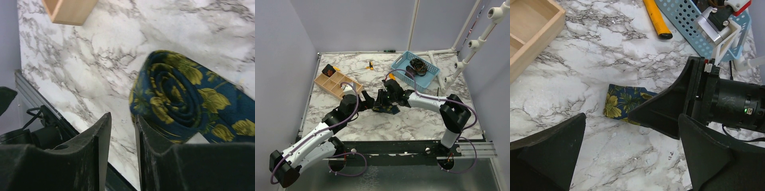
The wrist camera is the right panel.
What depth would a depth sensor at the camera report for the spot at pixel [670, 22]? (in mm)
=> 433 mm
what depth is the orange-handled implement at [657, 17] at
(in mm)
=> 384 mm
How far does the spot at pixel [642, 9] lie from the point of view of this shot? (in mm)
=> 391 mm
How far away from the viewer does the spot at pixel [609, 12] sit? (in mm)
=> 344 mm
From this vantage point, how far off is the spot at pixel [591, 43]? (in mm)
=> 313 mm
